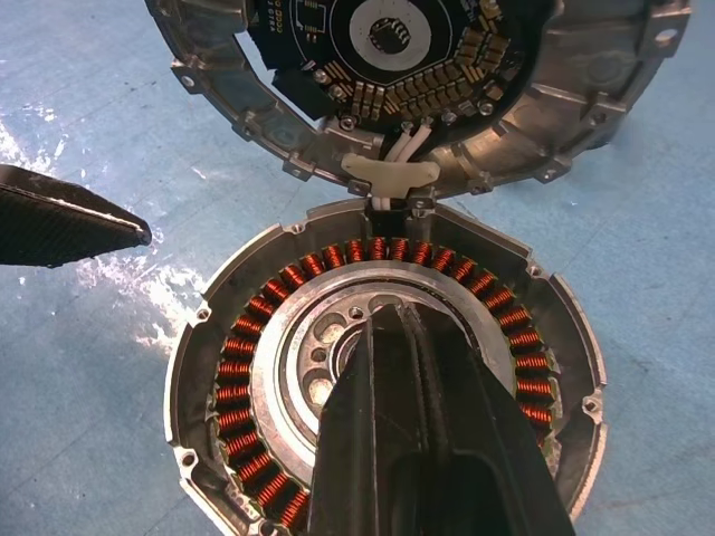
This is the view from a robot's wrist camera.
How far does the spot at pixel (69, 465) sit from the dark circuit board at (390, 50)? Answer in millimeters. 138 millimeters
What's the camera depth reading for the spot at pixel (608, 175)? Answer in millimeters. 172 millimeters
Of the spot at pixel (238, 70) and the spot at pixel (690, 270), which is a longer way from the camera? The spot at pixel (690, 270)
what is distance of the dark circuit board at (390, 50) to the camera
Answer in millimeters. 90 millimeters
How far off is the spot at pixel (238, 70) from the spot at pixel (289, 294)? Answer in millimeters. 57 millimeters
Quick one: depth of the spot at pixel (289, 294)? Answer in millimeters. 122 millimeters
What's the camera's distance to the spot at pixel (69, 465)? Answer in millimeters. 125 millimeters
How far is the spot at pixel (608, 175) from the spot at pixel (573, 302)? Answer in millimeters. 94 millimeters
